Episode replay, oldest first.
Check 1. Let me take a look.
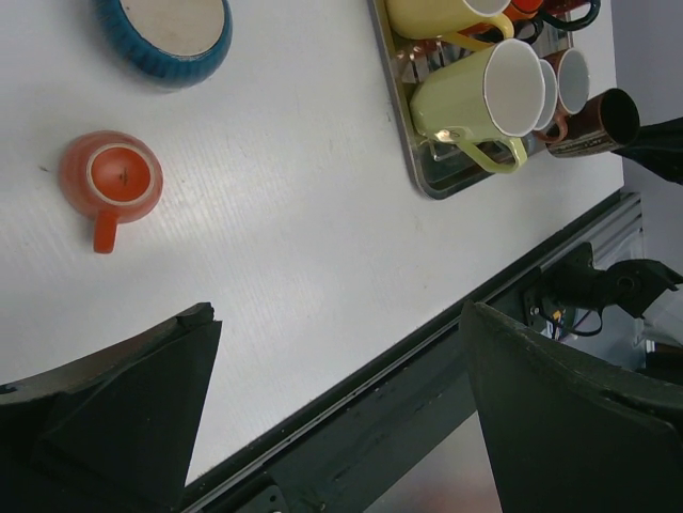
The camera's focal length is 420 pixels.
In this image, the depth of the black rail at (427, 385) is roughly 510 mm.
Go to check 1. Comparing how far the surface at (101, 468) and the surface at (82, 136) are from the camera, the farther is the surface at (82, 136).
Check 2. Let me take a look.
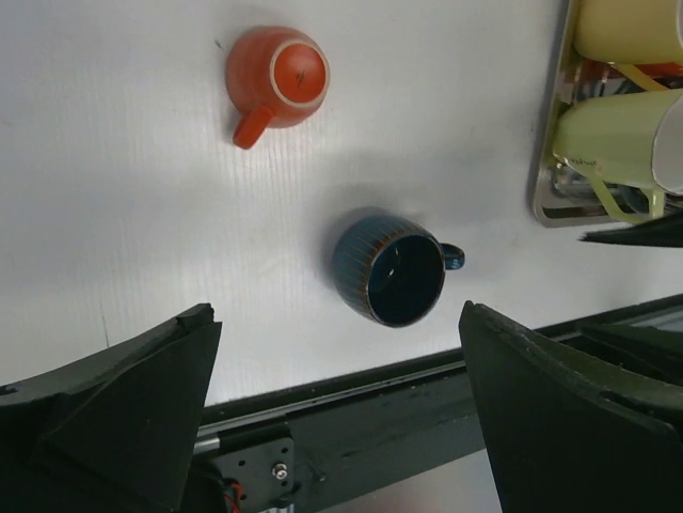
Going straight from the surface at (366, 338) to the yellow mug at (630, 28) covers 344 mm.
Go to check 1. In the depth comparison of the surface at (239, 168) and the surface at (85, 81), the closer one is the surface at (85, 81).
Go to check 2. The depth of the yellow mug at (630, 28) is 341 mm.
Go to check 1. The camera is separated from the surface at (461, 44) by 414 mm.
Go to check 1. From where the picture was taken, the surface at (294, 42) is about 361 mm away.
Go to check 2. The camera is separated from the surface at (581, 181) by 461 mm.
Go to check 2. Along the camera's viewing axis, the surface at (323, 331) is 372 mm out.
